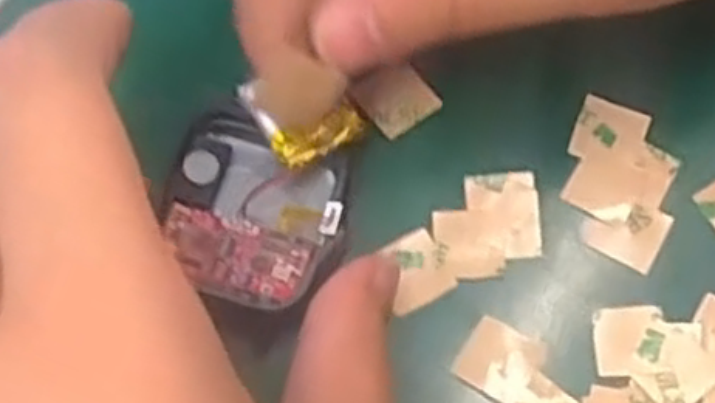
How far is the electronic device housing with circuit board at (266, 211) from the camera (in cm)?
21.8
